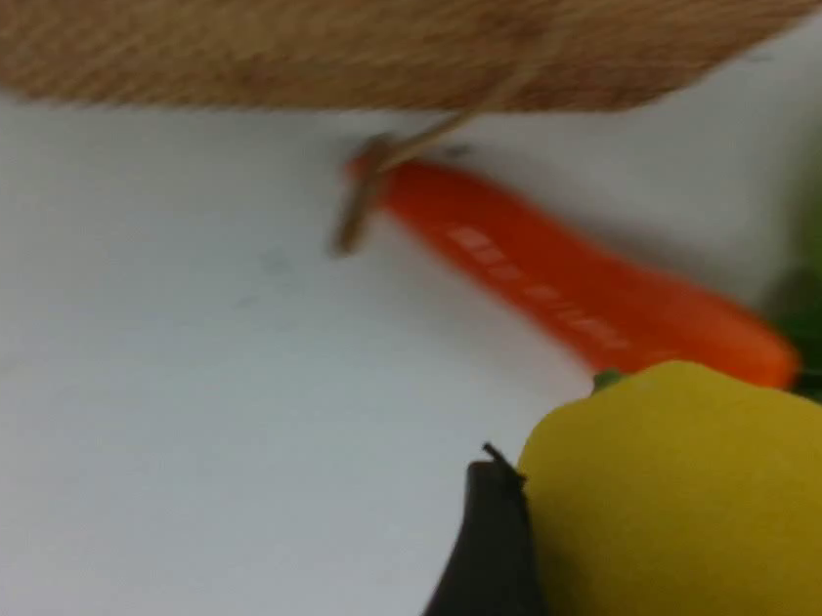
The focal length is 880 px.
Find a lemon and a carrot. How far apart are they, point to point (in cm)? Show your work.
Lemon: pixel (740, 529), depth ≈ 9.5 cm
Carrot: pixel (630, 317), depth ≈ 23.6 cm
Offset in the image plane ≈ 3.1 cm
Depth offset = 23.6 - 9.5 = 14.1 cm
Straight-line distance = √(offset in the image plane² + depth offset²) = √(3.1² + 14.1²) = 14.4 cm
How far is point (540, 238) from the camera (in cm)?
24.6
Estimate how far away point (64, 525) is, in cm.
23.4
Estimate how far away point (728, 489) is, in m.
0.099
